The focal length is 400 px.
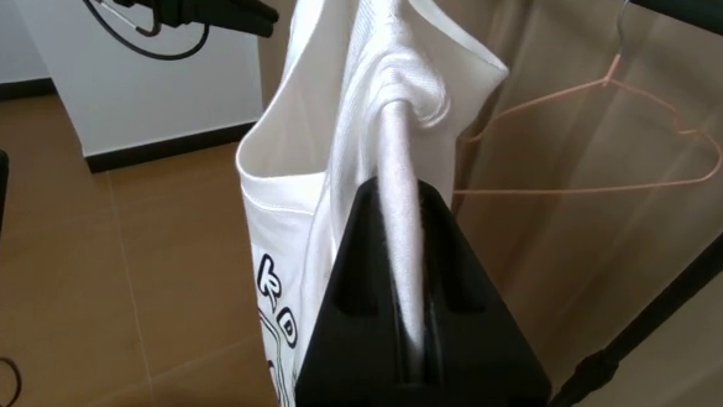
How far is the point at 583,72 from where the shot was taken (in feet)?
1.95

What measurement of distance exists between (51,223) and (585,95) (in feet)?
5.92

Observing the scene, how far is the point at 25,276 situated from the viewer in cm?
134.5

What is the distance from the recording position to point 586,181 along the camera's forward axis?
62.0cm

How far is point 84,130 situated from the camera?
1.68m

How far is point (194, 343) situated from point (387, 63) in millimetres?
1322

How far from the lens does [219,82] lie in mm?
1806

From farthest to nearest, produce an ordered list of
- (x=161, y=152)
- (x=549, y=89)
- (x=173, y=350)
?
(x=161, y=152) → (x=173, y=350) → (x=549, y=89)

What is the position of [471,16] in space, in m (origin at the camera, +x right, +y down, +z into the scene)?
(0.175, -0.296, 0.628)

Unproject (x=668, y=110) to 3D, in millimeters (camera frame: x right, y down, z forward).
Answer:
(404, -122, 512)

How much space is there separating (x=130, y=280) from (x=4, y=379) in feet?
1.33

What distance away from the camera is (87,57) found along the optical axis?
1.53m

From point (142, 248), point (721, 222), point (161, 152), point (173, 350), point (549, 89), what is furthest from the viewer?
point (161, 152)

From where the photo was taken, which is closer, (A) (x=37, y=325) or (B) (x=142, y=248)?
(A) (x=37, y=325)

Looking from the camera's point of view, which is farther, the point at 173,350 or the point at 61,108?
the point at 61,108

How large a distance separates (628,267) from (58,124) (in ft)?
7.99

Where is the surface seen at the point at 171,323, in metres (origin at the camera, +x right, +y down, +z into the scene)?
(-0.612, 0.387, 1.283)

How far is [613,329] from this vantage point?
640 millimetres

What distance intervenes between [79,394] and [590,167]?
136.4 centimetres

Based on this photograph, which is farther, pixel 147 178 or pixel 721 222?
pixel 147 178

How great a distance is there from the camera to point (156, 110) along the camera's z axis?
1759mm

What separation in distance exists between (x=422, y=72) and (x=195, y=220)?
5.427ft

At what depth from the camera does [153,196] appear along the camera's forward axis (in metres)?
1.71
